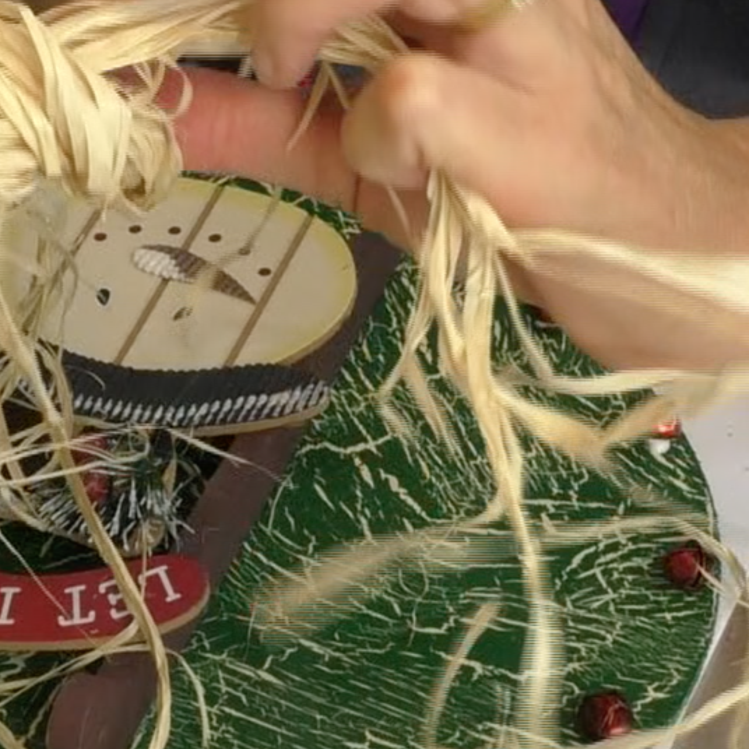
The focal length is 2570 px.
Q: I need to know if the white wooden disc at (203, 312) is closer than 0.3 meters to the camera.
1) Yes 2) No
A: 2
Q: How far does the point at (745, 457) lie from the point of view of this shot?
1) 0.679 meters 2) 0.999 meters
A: 1
